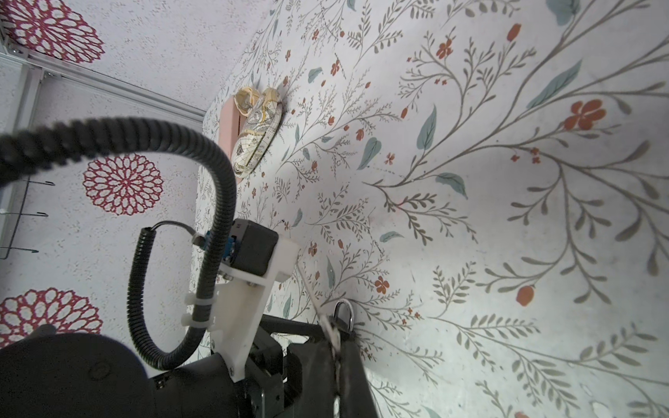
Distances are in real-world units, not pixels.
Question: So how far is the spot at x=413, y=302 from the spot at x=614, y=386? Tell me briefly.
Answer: Around 4.1 inches, point to point.

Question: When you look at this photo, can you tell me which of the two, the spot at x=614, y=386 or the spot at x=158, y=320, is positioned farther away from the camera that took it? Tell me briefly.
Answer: Farther: the spot at x=158, y=320

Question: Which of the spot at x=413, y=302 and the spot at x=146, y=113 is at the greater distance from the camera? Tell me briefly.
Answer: The spot at x=146, y=113.

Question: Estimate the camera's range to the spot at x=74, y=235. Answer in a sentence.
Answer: I'd say 25.0 inches.

